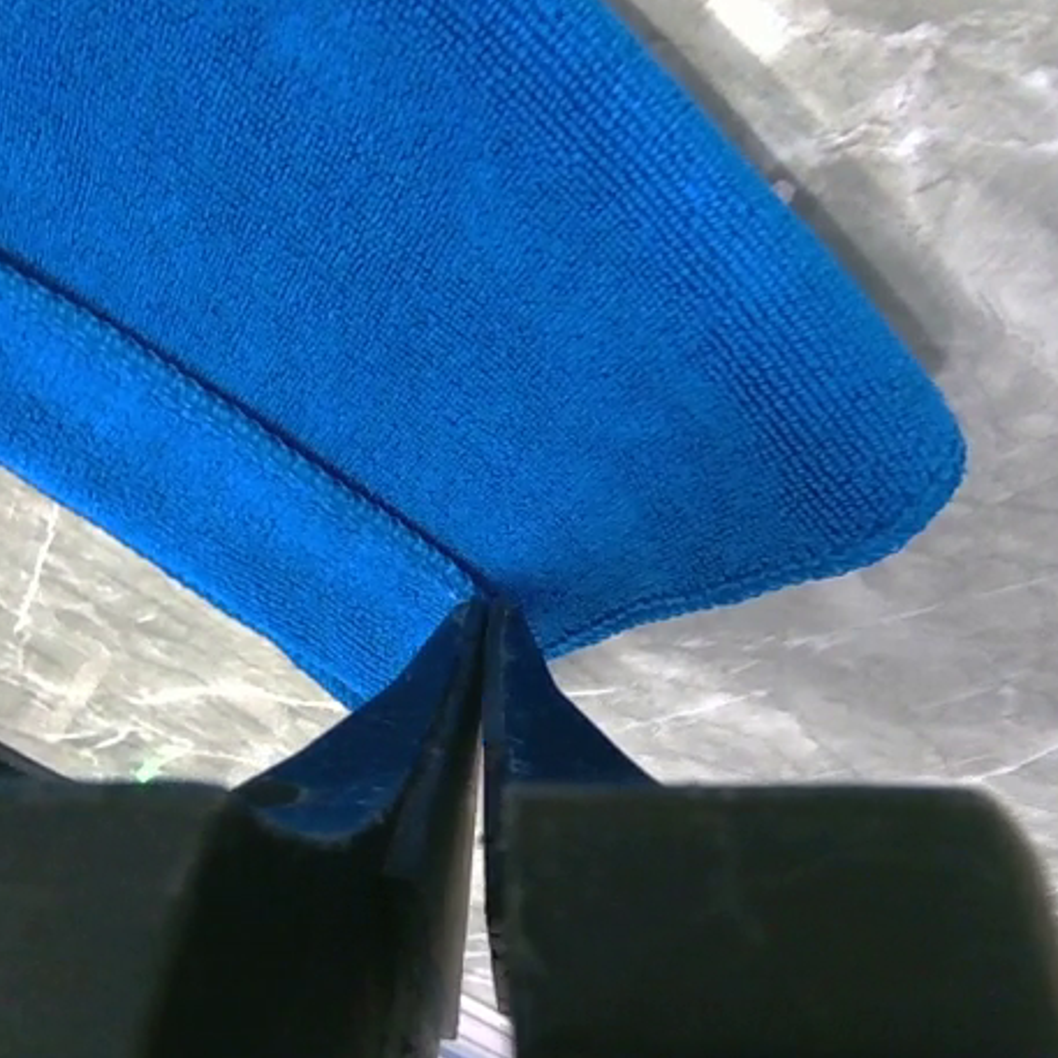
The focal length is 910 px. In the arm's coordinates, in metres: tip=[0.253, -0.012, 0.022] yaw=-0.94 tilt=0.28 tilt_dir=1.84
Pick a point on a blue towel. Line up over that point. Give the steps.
Blue towel: pixel (353, 278)
Where the gripper would land: (503, 578)
Gap right in the image ≈ -0.018 m
Gap up in the image ≈ 0.057 m
Image right, in the arm's axes = (cos(yaw), sin(yaw)) = (cos(-0.94), sin(-0.94)) = (0.590, -0.808)
Image up, in the arm's axes = (-sin(yaw), cos(yaw)) = (0.808, 0.590)
Move = gap right × image right + gap up × image up = -0.018 × (0.590, -0.808) + 0.057 × (0.808, 0.590) = (0.035, 0.048) m
New position = tip + move = (0.253, -0.012) + (0.035, 0.048) = (0.288, 0.036) m
Length of the move = √(0.035² + 0.048²) = 0.059 m
Lined up before moving (within 0.02 m)? 0.059 ≥ 0.02, so no
